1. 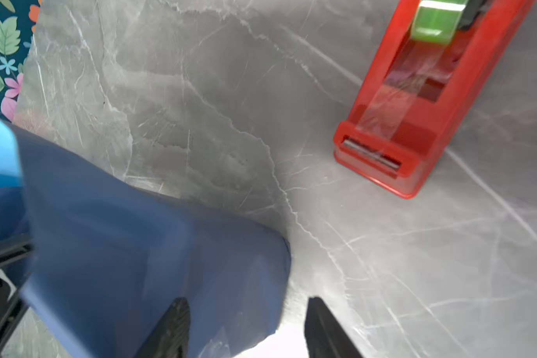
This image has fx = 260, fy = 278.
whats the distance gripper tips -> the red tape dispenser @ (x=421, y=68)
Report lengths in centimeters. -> 14.9 centimetres
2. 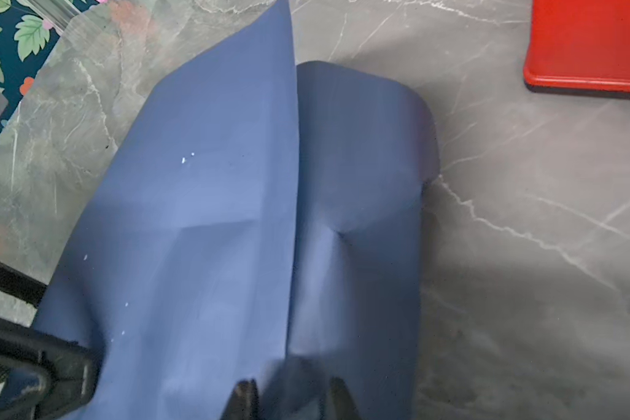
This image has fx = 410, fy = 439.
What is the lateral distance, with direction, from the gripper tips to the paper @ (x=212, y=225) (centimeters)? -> Left 2.2 centimetres
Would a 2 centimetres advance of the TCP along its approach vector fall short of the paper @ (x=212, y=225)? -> Yes
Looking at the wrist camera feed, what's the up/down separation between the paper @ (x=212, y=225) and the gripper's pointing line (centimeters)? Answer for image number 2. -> Up 1.2 centimetres
